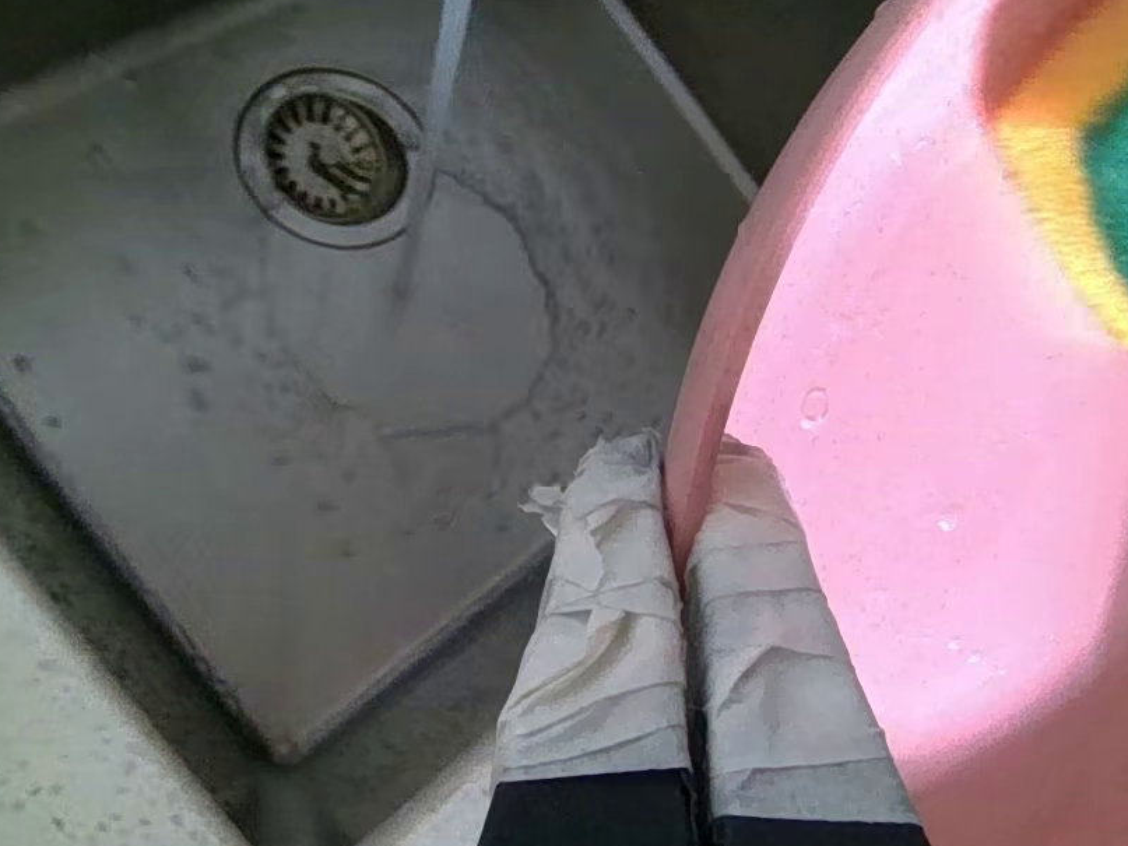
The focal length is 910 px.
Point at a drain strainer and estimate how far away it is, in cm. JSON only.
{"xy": [327, 129], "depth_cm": 57.0}
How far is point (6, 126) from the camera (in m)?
0.496
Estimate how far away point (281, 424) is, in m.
0.518
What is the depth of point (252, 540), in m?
0.495
